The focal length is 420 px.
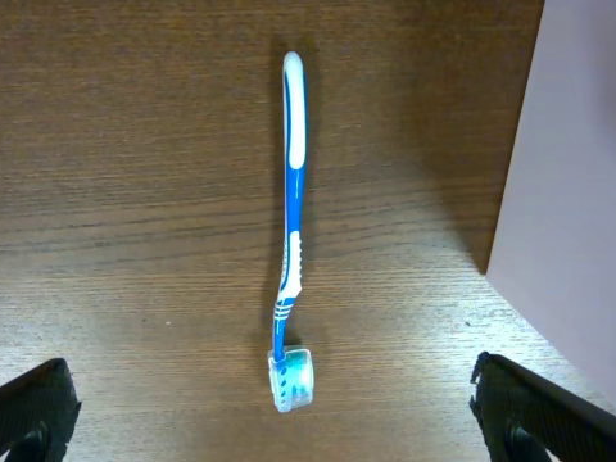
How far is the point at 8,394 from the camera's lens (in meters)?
0.071

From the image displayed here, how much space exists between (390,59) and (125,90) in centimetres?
12.0

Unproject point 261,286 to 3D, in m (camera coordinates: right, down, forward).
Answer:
(-0.026, 0.030, 0.225)

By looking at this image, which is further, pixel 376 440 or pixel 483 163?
pixel 376 440

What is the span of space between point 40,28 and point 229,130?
90 mm

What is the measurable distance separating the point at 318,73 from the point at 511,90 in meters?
0.090

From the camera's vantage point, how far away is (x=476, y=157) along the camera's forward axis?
0.209 m

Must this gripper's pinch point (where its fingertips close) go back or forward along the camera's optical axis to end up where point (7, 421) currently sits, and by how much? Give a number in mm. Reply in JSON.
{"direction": "back", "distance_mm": 27}

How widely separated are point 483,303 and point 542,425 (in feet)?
0.580

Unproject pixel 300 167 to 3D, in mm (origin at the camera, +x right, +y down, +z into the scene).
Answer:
(-4, -29, 191)

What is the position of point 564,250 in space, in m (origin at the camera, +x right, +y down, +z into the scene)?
(0.101, 0.008, 0.170)

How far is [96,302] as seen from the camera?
8.65 inches

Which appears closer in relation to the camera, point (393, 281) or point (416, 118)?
point (416, 118)

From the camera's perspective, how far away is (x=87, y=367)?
0.235 m

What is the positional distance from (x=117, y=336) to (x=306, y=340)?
10.8 cm

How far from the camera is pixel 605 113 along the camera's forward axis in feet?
0.489

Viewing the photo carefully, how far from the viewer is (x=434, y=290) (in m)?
0.236

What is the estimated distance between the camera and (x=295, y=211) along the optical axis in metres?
0.200

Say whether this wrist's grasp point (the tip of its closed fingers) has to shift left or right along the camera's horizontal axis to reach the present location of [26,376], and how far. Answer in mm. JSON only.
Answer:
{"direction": "left", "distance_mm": 48}

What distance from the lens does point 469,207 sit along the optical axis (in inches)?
8.61

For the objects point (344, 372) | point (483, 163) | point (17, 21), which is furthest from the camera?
point (344, 372)

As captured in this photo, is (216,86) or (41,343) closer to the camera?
(216,86)

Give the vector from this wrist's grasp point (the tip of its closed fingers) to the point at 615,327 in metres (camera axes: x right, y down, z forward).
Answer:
(0.111, -0.001, 0.052)

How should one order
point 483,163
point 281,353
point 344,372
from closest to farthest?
point 483,163
point 281,353
point 344,372

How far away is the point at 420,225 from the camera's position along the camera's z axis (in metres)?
0.220

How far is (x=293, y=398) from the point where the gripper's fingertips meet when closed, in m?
0.155

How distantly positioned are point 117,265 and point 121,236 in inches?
0.66
